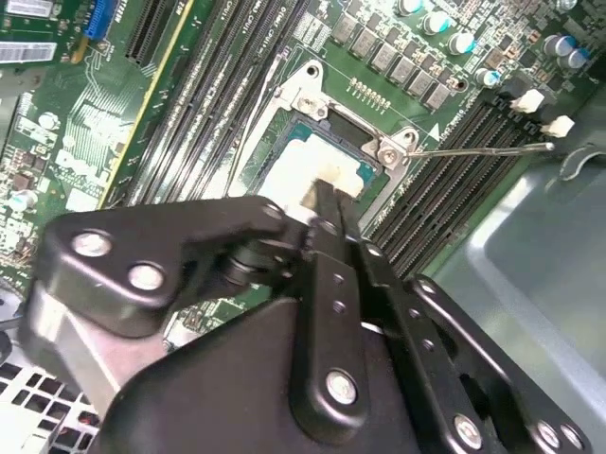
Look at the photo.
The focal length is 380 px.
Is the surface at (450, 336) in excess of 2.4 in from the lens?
yes
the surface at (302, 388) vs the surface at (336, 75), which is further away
surface at (336, 75)
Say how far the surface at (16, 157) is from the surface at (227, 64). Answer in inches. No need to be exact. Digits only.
4
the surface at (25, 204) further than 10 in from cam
no
